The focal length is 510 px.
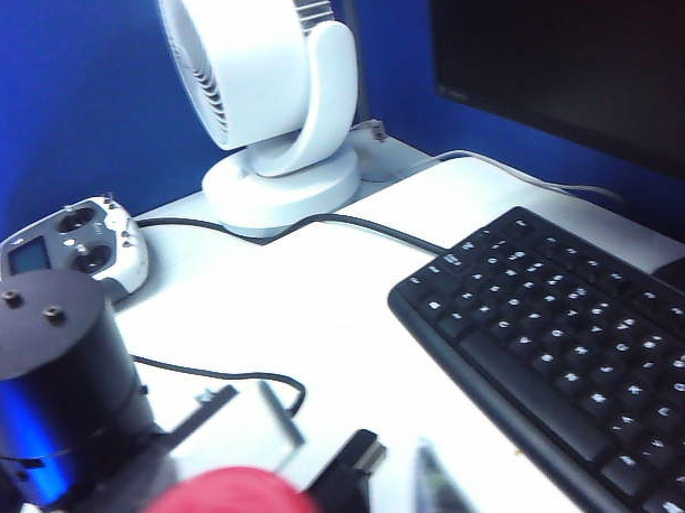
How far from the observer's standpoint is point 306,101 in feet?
1.787

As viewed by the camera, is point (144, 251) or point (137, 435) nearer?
point (137, 435)

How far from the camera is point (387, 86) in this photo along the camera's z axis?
2.454ft

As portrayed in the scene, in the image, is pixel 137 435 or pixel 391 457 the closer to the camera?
pixel 137 435

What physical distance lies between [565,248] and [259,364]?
0.831 ft

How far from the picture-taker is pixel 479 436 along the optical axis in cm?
32.4

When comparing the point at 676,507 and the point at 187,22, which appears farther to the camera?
the point at 187,22

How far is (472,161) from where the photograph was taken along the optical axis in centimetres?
59.2

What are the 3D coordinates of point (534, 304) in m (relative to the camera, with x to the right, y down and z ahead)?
(0.136, 0.034, 0.364)

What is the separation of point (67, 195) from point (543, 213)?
22.74 inches

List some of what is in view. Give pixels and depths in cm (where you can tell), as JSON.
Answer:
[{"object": "white controller", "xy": [72, 245], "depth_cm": 57.8}, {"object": "white fan", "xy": [276, 99], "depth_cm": 52.8}, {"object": "cap", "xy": [230, 497]}]

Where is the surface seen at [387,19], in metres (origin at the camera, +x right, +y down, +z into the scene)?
(0.059, -0.314, 0.677)

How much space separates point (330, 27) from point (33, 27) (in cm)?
33.5

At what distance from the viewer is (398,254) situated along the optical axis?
0.478m

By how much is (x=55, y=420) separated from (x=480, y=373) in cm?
25.4

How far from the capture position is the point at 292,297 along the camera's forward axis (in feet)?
1.492

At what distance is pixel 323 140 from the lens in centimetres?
57.3

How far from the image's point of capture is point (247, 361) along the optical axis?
403mm
